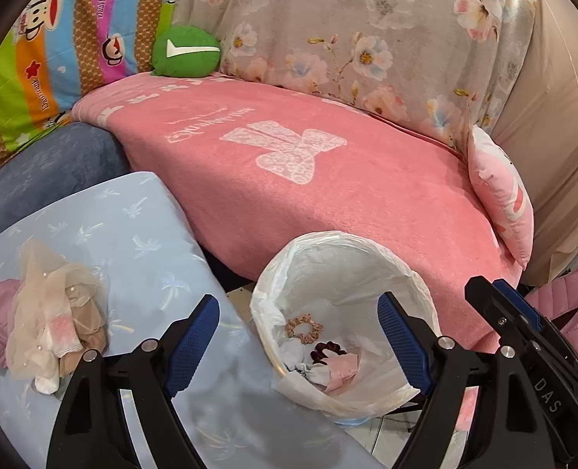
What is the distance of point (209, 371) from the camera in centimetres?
20.1

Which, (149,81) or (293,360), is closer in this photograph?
(293,360)

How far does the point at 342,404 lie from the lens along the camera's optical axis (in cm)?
18.3

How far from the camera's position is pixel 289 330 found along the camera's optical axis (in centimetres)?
46.2

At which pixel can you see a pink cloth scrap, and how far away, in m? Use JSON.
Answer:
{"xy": [342, 367], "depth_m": 0.385}

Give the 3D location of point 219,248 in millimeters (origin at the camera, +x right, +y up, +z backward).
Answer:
(-147, -29, -486)

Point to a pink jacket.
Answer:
[571, 300]

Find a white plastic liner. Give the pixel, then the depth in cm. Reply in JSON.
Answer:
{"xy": [343, 265], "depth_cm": 37.1}

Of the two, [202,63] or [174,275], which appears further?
[202,63]

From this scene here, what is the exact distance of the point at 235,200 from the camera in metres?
0.400

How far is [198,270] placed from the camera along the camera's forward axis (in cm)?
28.3

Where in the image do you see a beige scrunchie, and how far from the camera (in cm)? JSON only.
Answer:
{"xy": [302, 324], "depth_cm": 46.3}

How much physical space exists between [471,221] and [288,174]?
424mm

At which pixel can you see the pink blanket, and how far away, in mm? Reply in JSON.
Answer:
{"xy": [332, 172], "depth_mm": 433}

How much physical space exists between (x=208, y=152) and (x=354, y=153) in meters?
0.324

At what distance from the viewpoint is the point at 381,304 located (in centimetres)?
10.7

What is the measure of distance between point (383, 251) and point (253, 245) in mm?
230

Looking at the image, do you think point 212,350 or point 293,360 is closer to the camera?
point 212,350

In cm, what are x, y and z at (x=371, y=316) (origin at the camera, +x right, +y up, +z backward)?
(14.8, -14.9, -39.1)

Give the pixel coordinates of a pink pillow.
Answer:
[502, 195]

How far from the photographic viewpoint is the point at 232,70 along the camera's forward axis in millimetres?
913

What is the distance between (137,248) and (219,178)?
0.603 ft

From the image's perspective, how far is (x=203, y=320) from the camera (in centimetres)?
9.9
